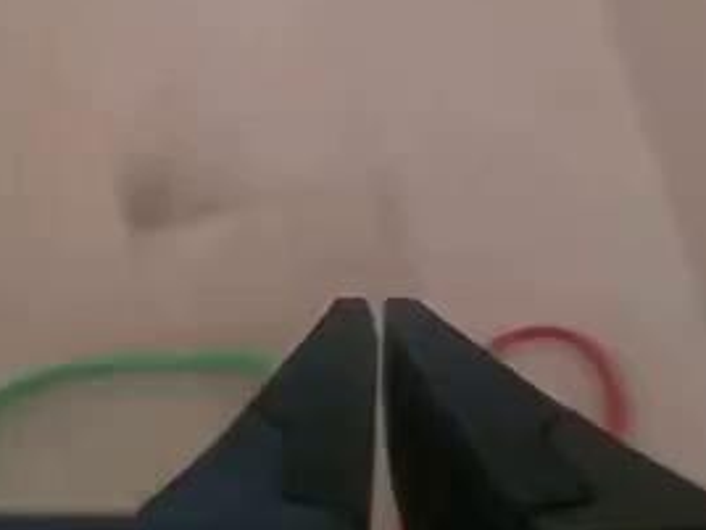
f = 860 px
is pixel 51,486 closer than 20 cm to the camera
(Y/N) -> Y.
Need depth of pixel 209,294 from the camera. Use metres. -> About 0.150 m.
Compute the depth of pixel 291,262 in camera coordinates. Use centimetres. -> About 15.1 cm.
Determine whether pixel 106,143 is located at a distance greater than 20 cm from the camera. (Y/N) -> N.
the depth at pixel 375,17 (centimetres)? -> About 15.6 cm.
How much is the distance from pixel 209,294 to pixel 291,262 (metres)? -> About 0.015 m.
